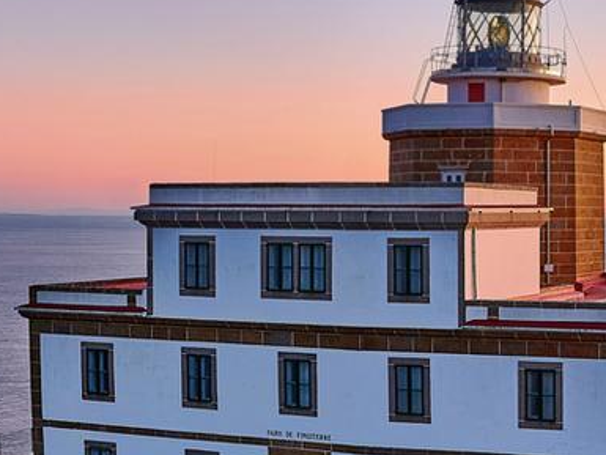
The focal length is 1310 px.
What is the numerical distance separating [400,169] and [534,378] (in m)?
9.21

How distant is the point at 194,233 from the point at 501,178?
9.05 metres

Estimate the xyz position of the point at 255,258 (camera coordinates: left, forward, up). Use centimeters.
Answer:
(110, 2994, -72)

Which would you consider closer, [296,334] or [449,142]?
[296,334]

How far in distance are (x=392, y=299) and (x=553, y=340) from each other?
3.42 metres

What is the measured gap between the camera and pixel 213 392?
100ft

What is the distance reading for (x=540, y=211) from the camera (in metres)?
32.5

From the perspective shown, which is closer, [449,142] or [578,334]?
[578,334]

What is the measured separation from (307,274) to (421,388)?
3.45 metres

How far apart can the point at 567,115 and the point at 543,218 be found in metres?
4.10

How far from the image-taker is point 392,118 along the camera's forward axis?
35.6 m

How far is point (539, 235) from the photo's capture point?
32844 mm

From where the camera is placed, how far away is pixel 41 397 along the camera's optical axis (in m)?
32.4

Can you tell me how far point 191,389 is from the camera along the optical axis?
101ft

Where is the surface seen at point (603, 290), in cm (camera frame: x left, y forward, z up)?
(-768, 3556, -161)

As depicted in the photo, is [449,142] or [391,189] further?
[449,142]

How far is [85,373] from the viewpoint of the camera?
31.8m

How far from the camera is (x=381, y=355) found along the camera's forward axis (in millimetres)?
29067

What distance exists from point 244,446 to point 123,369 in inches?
137

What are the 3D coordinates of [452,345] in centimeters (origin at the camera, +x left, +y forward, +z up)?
(-309, 2852, -248)

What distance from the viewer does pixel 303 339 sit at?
1166 inches
